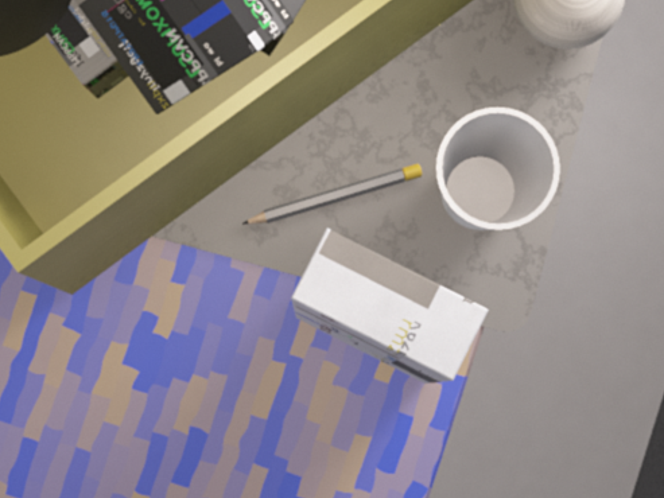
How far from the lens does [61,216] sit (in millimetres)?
931

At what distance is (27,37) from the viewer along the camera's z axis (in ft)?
2.803

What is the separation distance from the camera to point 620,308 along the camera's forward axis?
1825 mm

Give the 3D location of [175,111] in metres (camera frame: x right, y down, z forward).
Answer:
(-0.096, -0.085, 0.938)

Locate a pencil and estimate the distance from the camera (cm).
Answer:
(337, 194), 92.9 cm

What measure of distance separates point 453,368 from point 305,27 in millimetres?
294

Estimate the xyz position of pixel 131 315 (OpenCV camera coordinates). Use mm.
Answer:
(-122, 41, 930)

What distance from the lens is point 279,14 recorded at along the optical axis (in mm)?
785

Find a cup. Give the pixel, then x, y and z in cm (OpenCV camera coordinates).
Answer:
(497, 170), at (10.2, -4.8, 93.5)

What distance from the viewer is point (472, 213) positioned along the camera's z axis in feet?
3.059

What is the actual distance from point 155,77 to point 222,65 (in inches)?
1.77

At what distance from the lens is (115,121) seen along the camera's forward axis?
93.7 cm

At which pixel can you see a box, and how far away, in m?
(385,310), 0.739 m

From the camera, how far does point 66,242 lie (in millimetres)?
776

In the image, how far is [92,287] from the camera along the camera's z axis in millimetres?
931
